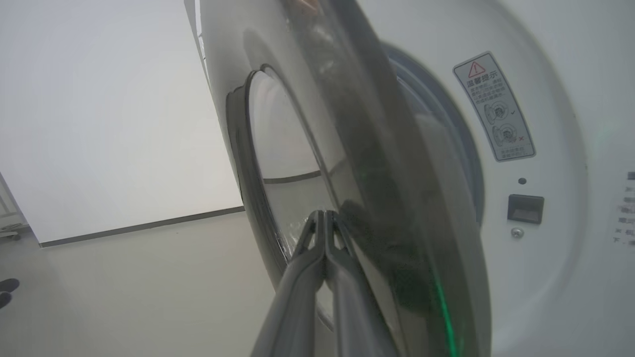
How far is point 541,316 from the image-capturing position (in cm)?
19.5

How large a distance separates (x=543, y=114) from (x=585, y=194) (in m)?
0.06

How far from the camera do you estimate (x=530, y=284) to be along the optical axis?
20.1 centimetres

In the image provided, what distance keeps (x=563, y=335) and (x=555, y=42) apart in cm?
21.4

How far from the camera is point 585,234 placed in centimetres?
16.0

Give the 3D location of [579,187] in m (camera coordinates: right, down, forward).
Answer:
(0.179, -0.007, 0.156)

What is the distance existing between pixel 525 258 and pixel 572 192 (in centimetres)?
6.7

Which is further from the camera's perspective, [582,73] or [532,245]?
[532,245]

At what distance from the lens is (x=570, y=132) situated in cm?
15.1

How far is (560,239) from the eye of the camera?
6.87 inches

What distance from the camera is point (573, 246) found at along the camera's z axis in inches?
6.63

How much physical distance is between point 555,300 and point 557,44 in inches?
7.37

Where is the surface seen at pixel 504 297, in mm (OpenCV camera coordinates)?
(180, 94, 224)

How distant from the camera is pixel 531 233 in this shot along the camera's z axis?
7.49 inches

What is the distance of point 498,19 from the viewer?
156 mm

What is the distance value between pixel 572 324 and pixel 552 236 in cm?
6.9

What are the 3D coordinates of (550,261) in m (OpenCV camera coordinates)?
(0.186, 0.050, 0.184)

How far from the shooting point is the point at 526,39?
151mm

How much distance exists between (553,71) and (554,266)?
0.14 metres
